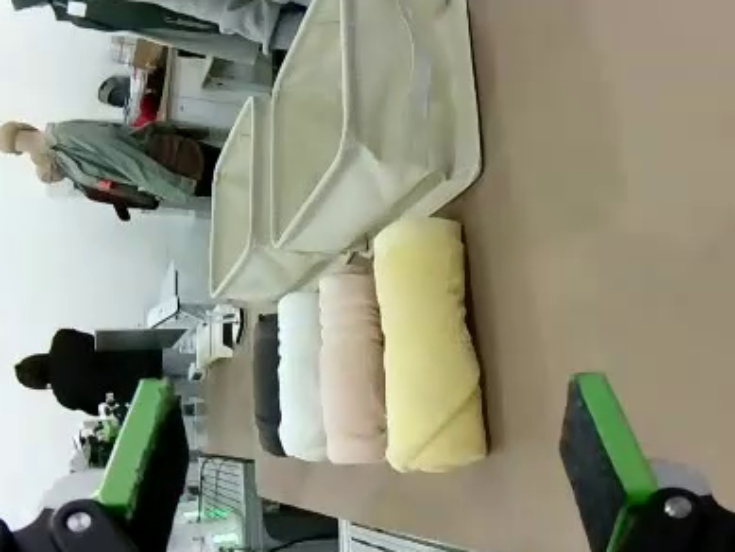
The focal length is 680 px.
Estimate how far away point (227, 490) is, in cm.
231.5
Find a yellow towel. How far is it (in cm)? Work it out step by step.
Position in the image: (433, 392)
Edges: (421, 220), (437, 471)
Apparent span = sqrt((437 - 421)**2 + (471 - 220)**2) = 252 px
True span ~ 21.0 cm
Depth = focal length * true span / apparent span = 680 * 21.0 / 252 = 56.7 cm
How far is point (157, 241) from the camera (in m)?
5.151
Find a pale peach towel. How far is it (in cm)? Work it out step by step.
Position in the image: (354, 345)
Edges: (352, 267), (352, 462)
Apparent span = 462 - 267 = 195 px
True span ~ 20.7 cm
Depth = focal length * true span / apparent span = 680 * 20.7 / 195 = 72.2 cm
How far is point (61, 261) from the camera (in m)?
4.772
